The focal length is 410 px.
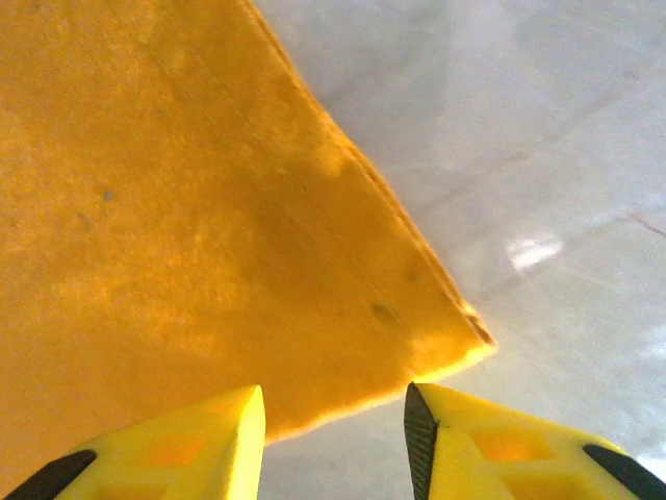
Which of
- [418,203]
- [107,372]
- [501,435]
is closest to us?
[501,435]

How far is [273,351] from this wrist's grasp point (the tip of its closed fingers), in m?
0.023

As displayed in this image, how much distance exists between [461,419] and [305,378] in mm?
48

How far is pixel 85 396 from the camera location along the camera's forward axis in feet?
0.392

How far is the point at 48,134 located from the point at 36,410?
0.283 ft

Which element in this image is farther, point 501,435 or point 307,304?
point 307,304

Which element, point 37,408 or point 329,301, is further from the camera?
point 37,408

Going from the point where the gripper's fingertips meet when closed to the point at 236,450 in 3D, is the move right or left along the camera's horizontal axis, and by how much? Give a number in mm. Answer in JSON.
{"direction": "left", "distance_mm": 17}

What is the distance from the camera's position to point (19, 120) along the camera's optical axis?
0.087 meters

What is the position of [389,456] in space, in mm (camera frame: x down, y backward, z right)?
(62, -122, 19)

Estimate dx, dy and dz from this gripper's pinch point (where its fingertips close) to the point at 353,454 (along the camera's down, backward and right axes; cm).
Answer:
(2.6, -3.0, 0.6)

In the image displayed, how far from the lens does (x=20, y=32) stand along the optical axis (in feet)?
0.262

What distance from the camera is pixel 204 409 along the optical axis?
7.7 centimetres

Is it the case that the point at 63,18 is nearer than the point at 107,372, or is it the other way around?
the point at 63,18

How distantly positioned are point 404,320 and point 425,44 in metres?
0.059

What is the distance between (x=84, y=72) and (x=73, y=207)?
0.102 feet

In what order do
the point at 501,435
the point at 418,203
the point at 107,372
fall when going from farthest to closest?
1. the point at 107,372
2. the point at 418,203
3. the point at 501,435

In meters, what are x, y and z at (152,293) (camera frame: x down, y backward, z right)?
(0.011, -0.103, -0.044)

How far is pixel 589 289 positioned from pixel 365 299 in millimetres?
52

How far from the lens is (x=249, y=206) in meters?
0.092

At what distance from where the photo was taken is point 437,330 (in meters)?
0.098

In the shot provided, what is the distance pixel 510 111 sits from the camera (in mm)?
80

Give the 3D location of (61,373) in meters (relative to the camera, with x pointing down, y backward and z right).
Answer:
(0.035, -0.117, -0.077)

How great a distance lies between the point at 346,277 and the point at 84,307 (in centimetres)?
7.0

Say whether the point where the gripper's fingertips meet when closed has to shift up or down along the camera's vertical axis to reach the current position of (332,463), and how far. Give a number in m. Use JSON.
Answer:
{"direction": "down", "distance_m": 0.030}

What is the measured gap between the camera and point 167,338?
108 mm

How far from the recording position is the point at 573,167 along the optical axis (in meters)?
0.084
